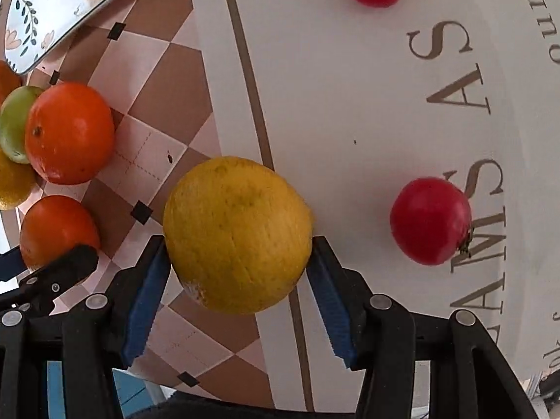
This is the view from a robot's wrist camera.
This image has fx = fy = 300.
**Question:** Compared to 5.1 in, is the yellow fruit wider?
**Answer:** nope

